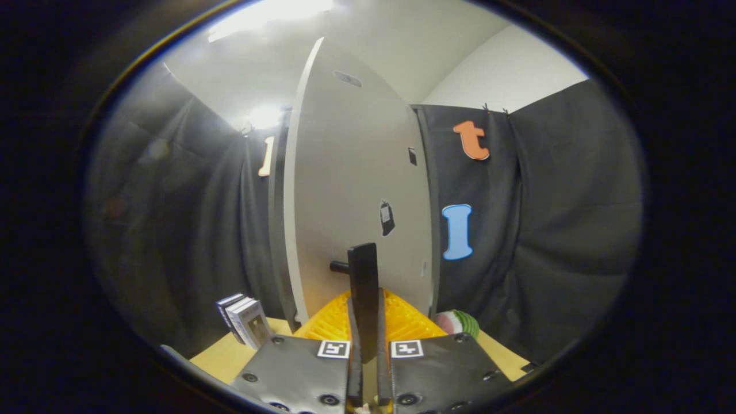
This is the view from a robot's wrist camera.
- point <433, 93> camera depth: 159.9 cm
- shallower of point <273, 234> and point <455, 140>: Point <273, 234>
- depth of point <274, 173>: 31.6 cm
